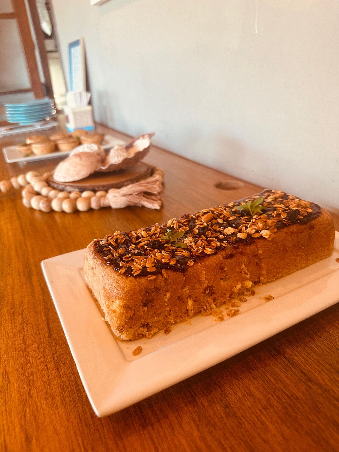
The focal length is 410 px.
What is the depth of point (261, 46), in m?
0.674
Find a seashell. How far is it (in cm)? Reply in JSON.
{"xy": [127, 154], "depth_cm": 77.6}
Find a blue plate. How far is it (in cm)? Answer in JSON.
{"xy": [29, 121], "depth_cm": 140.5}
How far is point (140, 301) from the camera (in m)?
0.439
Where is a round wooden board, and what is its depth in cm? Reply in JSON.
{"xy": [105, 180], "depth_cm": 75.2}
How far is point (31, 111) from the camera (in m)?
1.374
